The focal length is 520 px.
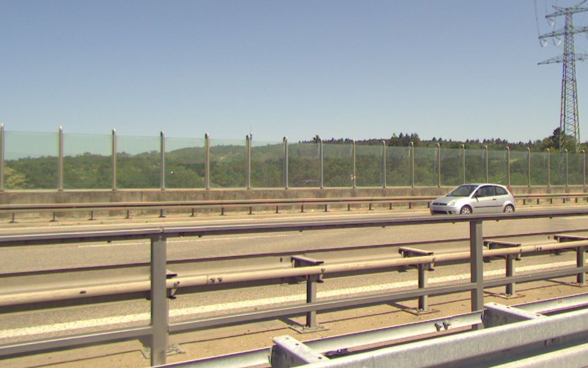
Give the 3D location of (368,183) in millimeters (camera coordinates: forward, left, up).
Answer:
(28169, -4115, 17)

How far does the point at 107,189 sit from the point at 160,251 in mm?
12426

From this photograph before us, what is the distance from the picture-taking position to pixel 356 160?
2792cm

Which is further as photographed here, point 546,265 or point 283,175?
point 283,175

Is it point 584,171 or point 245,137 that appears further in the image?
point 584,171

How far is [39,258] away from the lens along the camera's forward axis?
10213 millimetres

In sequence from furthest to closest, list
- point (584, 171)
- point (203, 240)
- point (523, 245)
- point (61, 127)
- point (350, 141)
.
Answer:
point (584, 171) > point (350, 141) > point (61, 127) > point (203, 240) > point (523, 245)

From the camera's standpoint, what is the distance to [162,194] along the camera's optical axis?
23.3 m

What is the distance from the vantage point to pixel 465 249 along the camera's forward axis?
5.56m

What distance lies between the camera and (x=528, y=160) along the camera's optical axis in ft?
112

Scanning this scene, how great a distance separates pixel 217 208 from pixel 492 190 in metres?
12.3

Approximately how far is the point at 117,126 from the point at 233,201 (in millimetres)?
5755

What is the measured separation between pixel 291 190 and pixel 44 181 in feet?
35.7

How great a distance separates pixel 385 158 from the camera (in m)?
28.7

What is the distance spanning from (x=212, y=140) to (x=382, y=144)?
982cm

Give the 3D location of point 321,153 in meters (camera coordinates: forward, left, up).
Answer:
(26.84, -1.49, 1.52)

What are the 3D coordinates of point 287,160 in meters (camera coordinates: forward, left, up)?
(25.93, 0.31, 1.13)

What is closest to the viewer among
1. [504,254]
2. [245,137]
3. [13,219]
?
[504,254]

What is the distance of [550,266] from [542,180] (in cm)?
2950

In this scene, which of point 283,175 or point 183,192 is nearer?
point 183,192

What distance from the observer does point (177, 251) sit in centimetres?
1106

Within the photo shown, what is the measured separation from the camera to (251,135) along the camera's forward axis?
25192 mm

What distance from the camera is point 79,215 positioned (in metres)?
21.4
